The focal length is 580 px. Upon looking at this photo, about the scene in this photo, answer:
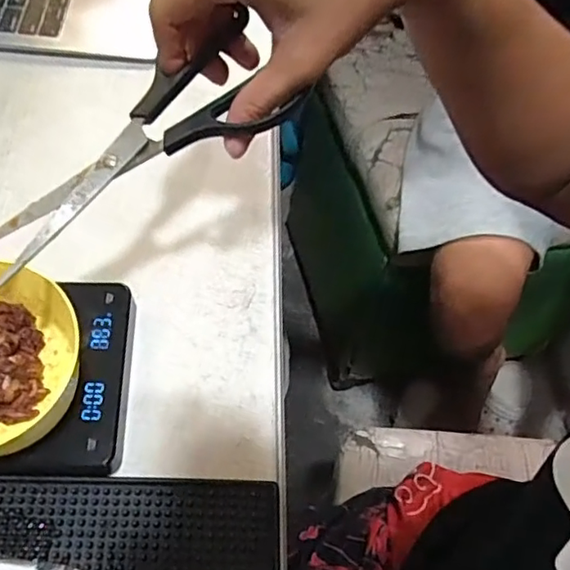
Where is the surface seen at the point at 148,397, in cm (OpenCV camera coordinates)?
(-9.1, 7.5, 36.6)

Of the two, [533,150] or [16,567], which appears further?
[533,150]

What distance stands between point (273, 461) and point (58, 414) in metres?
0.135

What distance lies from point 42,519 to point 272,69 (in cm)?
27.7

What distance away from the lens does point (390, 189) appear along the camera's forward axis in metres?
0.850

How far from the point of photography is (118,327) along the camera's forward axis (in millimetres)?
373

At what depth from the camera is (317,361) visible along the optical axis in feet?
3.882

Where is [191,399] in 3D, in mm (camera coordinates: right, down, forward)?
(-63, 77, 368)

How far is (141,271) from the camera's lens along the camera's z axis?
42.1cm

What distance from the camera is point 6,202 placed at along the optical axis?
0.443m

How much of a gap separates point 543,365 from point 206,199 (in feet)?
3.108

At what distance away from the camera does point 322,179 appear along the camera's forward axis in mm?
1019

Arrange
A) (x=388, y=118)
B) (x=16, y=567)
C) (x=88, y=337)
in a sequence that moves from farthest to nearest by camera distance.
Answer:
(x=388, y=118) > (x=88, y=337) > (x=16, y=567)

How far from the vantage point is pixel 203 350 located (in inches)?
15.23

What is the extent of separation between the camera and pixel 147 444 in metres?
0.348

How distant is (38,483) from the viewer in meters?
0.328

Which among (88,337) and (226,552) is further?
(88,337)

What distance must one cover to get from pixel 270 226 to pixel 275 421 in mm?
153

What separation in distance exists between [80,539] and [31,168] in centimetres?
29.2

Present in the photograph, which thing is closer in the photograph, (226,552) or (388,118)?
(226,552)

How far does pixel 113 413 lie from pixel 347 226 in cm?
64.8

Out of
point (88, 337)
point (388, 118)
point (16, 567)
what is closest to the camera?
point (16, 567)

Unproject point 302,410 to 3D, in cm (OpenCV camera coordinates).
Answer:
(2.8, 25.5, 113.3)
